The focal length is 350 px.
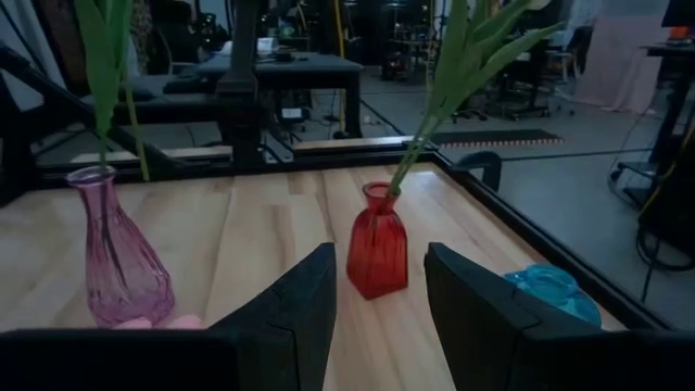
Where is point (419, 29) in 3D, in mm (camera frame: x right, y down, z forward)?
(969, -2345, 4923)

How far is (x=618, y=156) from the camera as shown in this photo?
303.1 centimetres

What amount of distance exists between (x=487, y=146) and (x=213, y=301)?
10.752 ft

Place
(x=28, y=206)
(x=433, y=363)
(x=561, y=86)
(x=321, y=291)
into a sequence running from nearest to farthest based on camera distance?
(x=321, y=291) < (x=433, y=363) < (x=28, y=206) < (x=561, y=86)

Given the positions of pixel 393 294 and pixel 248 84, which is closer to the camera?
pixel 393 294

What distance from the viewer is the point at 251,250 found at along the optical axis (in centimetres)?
43.3

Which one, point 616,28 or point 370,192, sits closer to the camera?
point 370,192

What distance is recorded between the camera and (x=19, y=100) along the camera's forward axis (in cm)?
56.8

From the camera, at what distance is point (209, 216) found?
50.6 centimetres

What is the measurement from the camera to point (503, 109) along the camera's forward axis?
4145mm

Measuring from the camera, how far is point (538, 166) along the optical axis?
9.302 ft

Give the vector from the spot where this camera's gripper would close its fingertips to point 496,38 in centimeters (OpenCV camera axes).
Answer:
(9.1, -12.8, 13.4)

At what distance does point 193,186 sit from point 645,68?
188.73 inches

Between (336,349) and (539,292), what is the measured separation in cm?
16.9

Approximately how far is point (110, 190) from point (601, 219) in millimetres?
2479

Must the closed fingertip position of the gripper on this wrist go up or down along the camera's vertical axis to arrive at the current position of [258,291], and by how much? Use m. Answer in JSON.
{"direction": "down", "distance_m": 0.080}

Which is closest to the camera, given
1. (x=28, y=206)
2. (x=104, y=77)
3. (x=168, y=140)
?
(x=104, y=77)

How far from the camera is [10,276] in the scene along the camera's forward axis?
1.262ft

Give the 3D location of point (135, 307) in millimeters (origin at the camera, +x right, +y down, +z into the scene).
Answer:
(-193, 99, 312)

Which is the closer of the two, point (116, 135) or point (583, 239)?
point (116, 135)

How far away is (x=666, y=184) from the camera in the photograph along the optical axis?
1807 millimetres

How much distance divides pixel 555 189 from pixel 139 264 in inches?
105.79

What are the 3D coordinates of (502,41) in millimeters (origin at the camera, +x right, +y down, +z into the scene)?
(113, -116, 261)

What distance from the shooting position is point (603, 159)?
2978 mm

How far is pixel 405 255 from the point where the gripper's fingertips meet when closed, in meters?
0.26

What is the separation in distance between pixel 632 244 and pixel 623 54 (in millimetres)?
3068

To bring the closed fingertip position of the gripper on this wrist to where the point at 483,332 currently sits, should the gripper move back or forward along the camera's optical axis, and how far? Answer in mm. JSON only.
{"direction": "back", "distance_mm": 40}
